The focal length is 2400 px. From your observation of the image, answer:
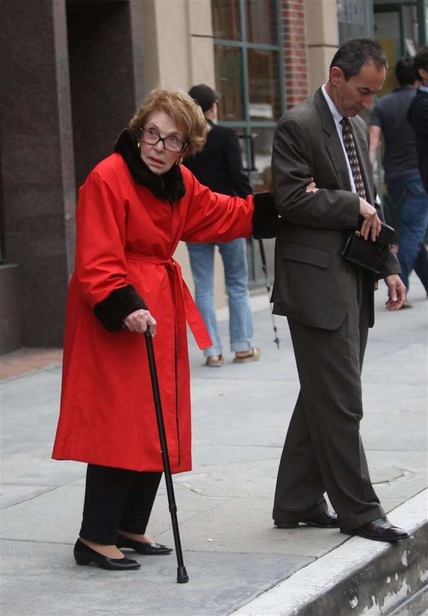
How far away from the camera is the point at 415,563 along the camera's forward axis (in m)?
9.70

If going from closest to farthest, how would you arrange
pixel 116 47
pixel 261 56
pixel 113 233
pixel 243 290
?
pixel 113 233 → pixel 243 290 → pixel 116 47 → pixel 261 56

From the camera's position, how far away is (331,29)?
29.2m

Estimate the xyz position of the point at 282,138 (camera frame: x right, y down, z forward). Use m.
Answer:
(0.26, -0.66, 9.33)

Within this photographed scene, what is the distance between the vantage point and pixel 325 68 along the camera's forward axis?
1139 inches

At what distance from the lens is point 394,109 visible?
22984mm

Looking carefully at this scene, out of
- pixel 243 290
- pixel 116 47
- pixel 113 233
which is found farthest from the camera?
pixel 116 47

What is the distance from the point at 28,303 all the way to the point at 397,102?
4.57 metres

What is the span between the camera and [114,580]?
8945 mm

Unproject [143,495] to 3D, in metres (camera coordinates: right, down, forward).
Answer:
(-0.28, 0.75, 9.55)

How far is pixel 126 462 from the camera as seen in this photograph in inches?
349

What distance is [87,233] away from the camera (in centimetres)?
876

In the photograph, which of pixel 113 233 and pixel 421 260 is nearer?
pixel 113 233

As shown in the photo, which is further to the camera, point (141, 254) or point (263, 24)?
point (263, 24)

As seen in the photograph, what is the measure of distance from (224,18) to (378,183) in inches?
308

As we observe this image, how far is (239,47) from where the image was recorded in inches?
1041

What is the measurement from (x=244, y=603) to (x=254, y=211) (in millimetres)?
2141

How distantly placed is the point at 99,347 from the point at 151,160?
73cm

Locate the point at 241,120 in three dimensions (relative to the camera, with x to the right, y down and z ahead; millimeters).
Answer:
(306, -2062, 26469)

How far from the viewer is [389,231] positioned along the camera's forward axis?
31.3 ft

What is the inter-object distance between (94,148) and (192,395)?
271 inches

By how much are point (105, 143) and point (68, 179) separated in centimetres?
261
